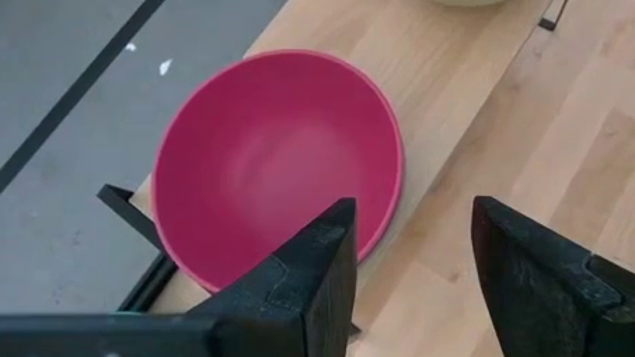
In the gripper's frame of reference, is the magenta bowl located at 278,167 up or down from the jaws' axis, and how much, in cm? Move 7 centimeters down.
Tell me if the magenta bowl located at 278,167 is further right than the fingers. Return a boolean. False
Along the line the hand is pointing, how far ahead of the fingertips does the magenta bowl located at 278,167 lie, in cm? Roughly 18 centimeters ahead of the tips.
